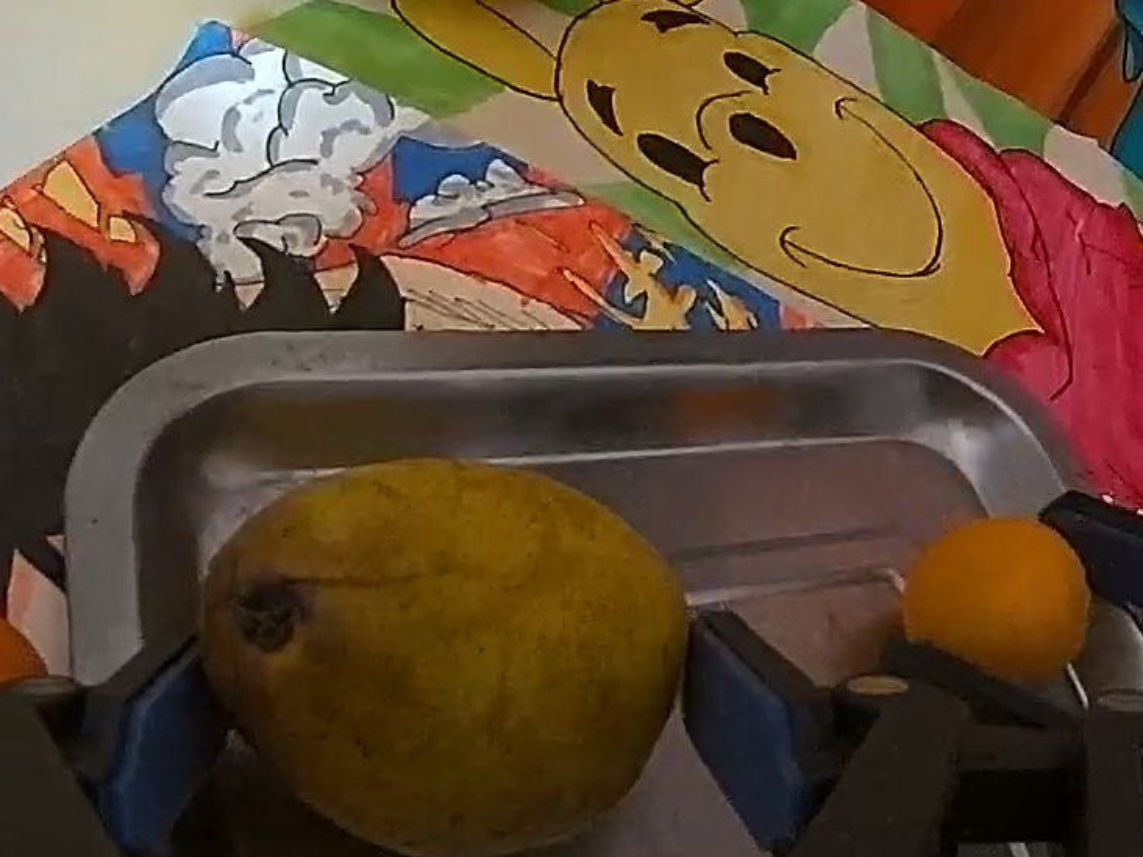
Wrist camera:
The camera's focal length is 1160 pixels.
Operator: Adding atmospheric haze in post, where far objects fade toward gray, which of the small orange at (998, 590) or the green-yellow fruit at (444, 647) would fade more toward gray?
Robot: the small orange
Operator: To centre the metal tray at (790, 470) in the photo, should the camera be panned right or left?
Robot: right
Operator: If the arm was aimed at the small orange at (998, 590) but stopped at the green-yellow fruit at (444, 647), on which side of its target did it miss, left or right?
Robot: left
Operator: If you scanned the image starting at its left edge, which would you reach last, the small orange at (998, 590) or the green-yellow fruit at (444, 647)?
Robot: the small orange
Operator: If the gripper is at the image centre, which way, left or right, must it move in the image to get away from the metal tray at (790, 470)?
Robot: left
